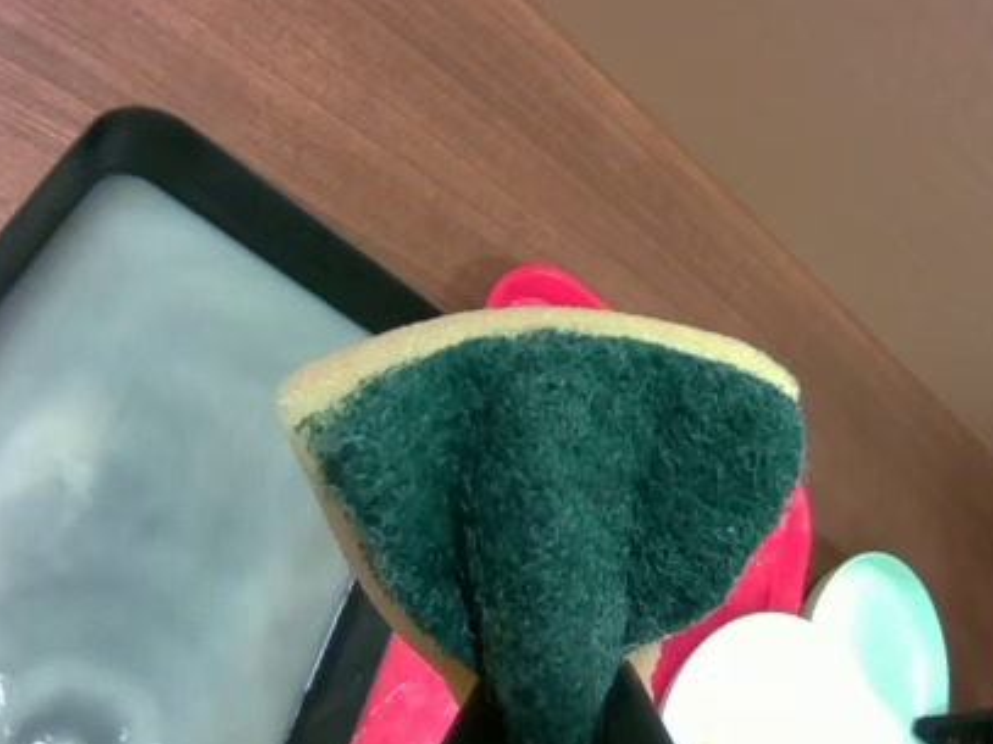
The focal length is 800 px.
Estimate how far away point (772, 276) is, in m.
0.629
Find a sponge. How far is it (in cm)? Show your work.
Location: (550, 491)
Opposite edges: (406, 637), (802, 416)
Apparent span = sqrt((802 - 406)^2 + (637 - 416)^2) = 453 px
Actual span ≈ 5.1 cm
Distance from the camera = focal length * actual span / apparent span = 800 * 5.1 / 453 = 9.0 cm
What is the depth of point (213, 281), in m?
0.334
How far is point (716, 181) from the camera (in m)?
0.604
